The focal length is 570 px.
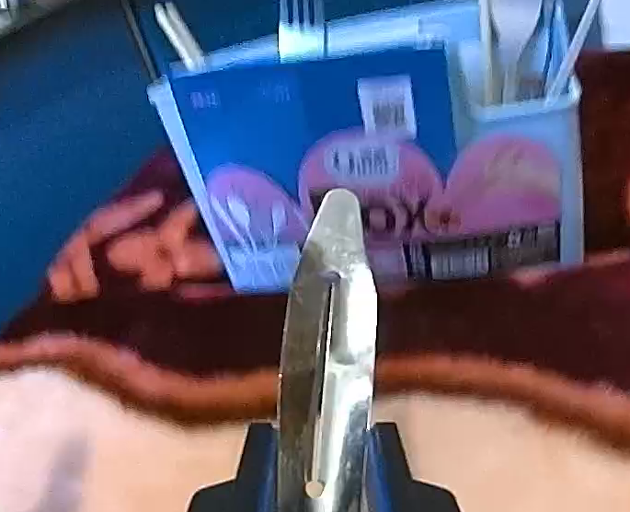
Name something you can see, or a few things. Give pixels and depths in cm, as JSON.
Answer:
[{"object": "metal fork", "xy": [301, 33], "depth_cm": 26.7}]

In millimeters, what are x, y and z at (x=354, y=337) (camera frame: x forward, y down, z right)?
(136, 20, 10)

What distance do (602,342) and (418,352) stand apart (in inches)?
2.89

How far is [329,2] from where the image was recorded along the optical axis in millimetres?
795

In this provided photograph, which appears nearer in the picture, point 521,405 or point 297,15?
point 521,405

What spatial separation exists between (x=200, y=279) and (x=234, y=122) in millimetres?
142

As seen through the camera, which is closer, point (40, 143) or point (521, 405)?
point (521, 405)

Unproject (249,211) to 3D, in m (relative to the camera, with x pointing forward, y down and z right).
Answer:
(0.262, -0.021, -0.030)

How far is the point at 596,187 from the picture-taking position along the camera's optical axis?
11.21 inches

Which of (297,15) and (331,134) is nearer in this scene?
(331,134)

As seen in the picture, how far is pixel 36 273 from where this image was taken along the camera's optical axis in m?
0.638

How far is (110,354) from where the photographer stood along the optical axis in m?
0.277

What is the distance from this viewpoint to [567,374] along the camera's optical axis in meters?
0.186

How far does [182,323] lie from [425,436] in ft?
0.482

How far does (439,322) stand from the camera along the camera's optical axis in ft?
0.755

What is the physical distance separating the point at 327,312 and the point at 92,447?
0.151 meters

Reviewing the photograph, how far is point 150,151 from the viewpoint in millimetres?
693

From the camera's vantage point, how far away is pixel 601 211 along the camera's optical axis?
0.905 feet
